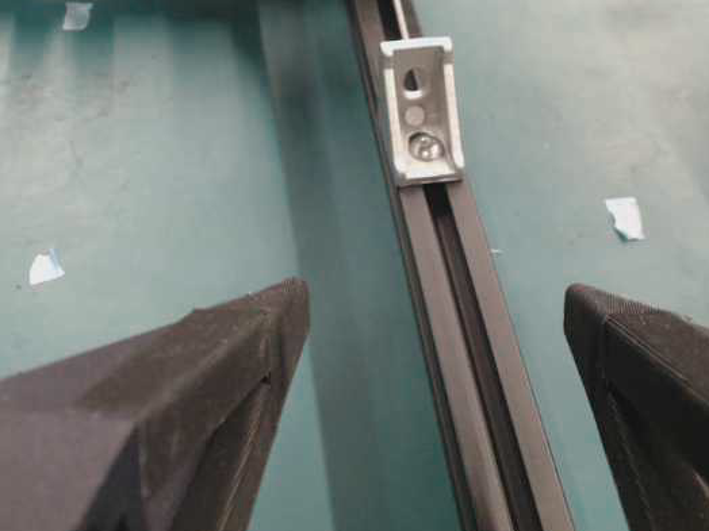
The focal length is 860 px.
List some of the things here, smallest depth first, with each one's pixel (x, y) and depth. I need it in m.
- silver metal bracket: [418, 79], 0.235 m
- white paper scrap: [45, 268], 0.250 m
- white paper scrap: [625, 211], 0.279 m
- white paper scrap: [77, 15], 0.328 m

